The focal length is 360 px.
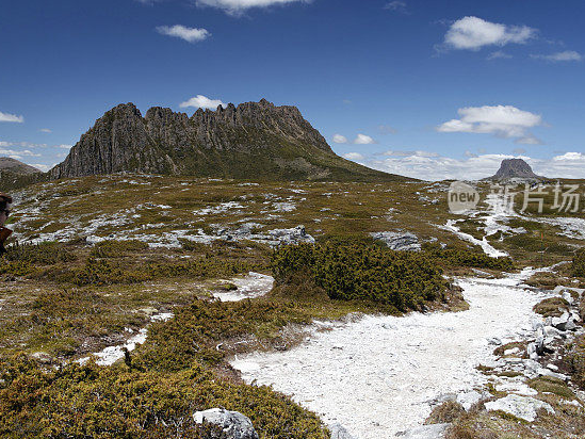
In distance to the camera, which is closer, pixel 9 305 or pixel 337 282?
pixel 9 305

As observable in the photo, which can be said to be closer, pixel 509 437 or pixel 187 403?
pixel 187 403

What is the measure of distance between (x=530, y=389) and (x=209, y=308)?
37.6 ft

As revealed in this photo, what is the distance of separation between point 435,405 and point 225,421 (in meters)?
6.82

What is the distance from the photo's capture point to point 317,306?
20.1 meters

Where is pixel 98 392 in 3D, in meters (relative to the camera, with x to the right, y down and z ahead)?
(-3.55, 3.15, 6.50)

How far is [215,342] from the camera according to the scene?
13.6 meters

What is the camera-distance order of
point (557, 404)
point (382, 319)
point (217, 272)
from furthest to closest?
point (217, 272) → point (382, 319) → point (557, 404)

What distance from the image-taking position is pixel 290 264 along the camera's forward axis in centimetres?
2333

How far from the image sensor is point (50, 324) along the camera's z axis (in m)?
12.6

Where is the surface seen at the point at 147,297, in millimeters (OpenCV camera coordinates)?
(-7568, 4056, 18455)

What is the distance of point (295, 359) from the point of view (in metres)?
13.3

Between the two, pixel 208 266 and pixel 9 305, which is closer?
pixel 9 305

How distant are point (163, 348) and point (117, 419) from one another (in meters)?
6.16

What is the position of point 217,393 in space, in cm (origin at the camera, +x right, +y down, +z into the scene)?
(-162, 366, 779)

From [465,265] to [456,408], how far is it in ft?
110

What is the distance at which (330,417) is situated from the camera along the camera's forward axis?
32.1 feet

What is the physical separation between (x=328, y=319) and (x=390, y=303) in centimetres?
505

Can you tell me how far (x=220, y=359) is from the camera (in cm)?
1228

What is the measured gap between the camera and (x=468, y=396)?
421 inches

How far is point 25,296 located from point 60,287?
199 centimetres

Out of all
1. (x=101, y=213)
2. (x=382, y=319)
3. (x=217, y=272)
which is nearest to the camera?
(x=382, y=319)

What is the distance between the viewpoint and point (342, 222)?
5871 cm
